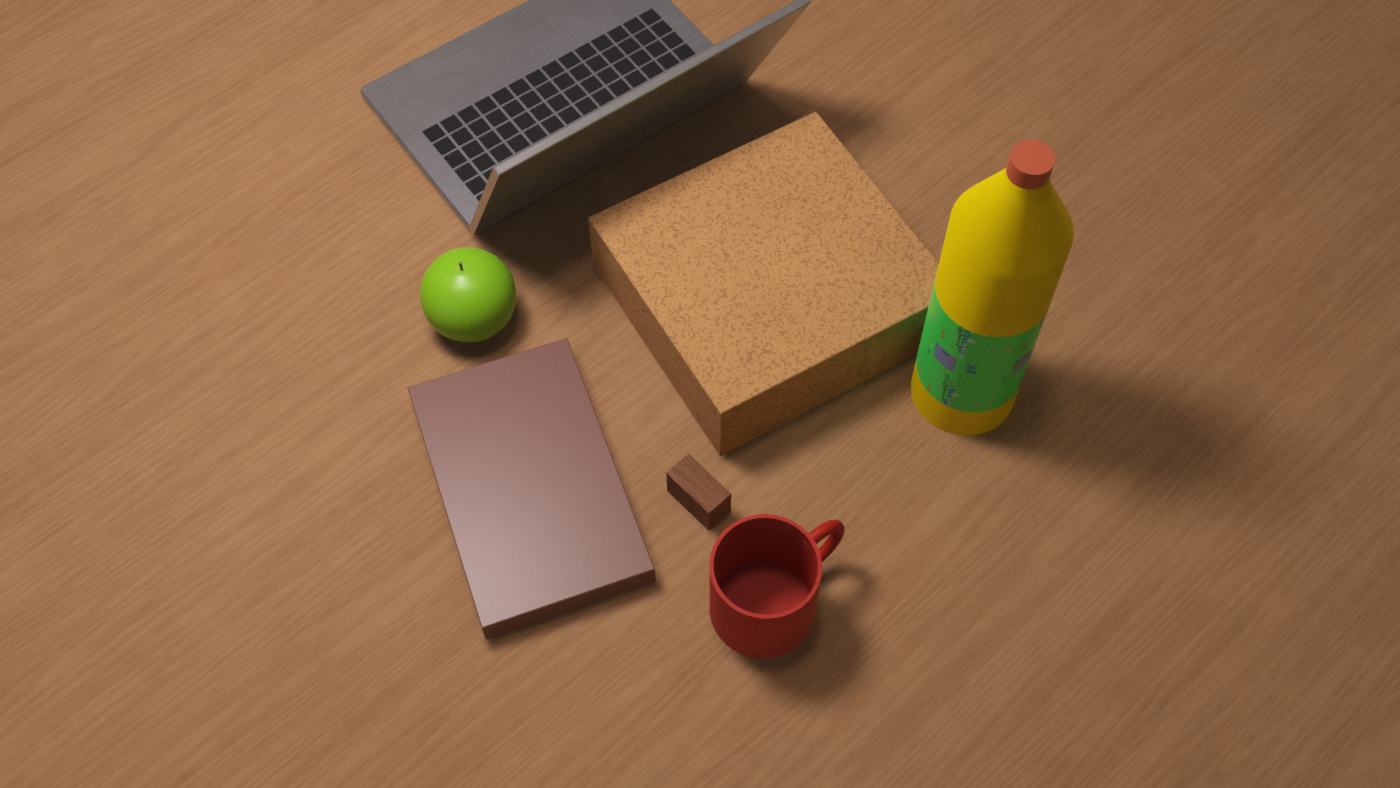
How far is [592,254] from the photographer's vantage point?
1293 millimetres

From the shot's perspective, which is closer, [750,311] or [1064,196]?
[750,311]

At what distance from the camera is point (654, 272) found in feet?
3.99

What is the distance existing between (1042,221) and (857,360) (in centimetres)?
24.9

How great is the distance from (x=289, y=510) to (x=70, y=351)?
0.26m

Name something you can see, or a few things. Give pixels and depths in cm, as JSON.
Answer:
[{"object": "laptop", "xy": [551, 88], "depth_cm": 139.7}, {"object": "mug", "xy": [767, 582], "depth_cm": 115.5}]

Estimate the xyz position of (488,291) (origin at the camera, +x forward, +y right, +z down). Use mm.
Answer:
(1218, -176, -85)

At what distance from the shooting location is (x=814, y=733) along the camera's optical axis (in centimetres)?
109.9

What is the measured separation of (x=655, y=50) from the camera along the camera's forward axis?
55.91 inches

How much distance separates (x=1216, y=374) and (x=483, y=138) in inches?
27.15

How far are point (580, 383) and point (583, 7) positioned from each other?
0.44 m

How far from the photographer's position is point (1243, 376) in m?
1.25

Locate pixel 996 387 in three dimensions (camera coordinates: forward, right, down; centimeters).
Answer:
(115.7, 23.4, -0.5)

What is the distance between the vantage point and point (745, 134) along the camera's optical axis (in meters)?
1.39

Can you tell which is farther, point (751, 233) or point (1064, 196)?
point (1064, 196)

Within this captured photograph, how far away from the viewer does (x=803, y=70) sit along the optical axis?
1.42 metres

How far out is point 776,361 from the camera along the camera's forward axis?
3.851 ft

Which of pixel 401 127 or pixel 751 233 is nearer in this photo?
pixel 751 233
